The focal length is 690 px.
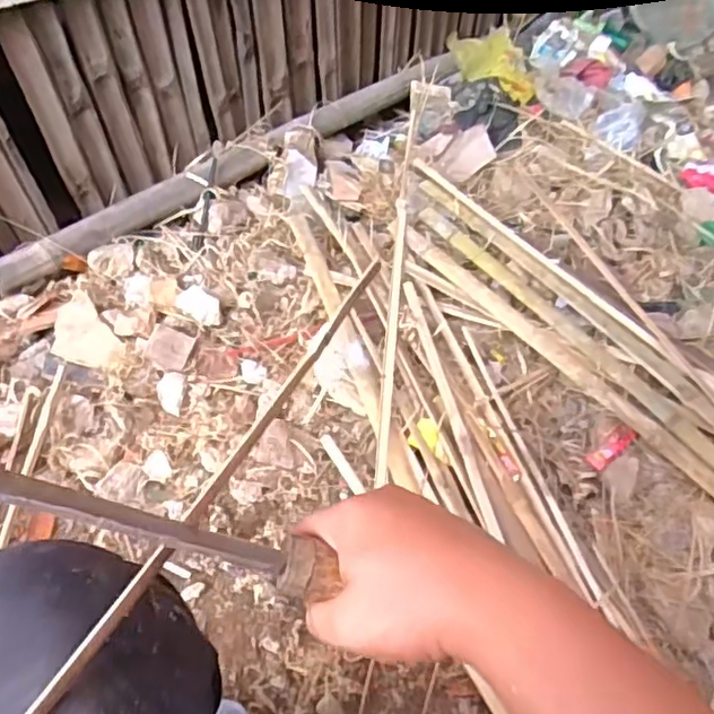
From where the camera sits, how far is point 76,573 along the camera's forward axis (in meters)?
0.387

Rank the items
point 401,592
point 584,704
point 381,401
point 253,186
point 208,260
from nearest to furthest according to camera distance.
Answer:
point 584,704 → point 401,592 → point 381,401 → point 208,260 → point 253,186

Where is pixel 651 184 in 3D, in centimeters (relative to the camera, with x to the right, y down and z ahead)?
(46.5, -27.2, 109.8)

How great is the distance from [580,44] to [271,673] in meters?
1.200

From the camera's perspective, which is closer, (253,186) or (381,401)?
(381,401)

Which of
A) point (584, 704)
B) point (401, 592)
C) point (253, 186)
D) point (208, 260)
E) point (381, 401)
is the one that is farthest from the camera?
point (253, 186)

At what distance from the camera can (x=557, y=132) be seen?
3.839ft

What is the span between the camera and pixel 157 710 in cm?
37.1

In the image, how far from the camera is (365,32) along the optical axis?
1.122 m

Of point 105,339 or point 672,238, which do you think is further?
point 672,238

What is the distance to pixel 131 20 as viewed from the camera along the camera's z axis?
0.855 meters

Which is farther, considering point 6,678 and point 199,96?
point 199,96

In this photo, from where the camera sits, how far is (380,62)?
1.185 m

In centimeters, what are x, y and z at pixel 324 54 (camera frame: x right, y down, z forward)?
(-5.0, -47.2, 108.5)

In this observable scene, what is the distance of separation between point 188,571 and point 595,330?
0.599 metres

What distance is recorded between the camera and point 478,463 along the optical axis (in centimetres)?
81.0

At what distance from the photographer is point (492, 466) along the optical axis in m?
0.809

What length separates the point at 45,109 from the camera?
2.760ft

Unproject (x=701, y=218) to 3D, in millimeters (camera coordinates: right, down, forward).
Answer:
(514, -207, 1038)

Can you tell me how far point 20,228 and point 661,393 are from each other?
0.853 metres

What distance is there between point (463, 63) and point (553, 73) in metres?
0.160

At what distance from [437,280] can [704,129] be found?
1.961 ft

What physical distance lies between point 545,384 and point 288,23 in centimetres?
63.0
